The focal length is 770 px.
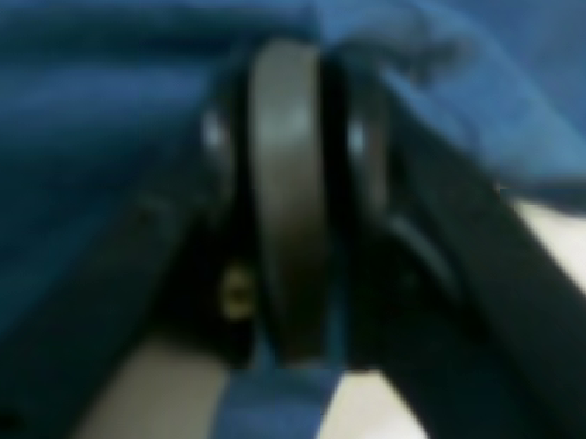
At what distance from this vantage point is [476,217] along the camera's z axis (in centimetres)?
8.0

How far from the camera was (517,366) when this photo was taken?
0.208 feet

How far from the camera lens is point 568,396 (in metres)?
0.06

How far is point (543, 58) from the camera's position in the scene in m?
0.15
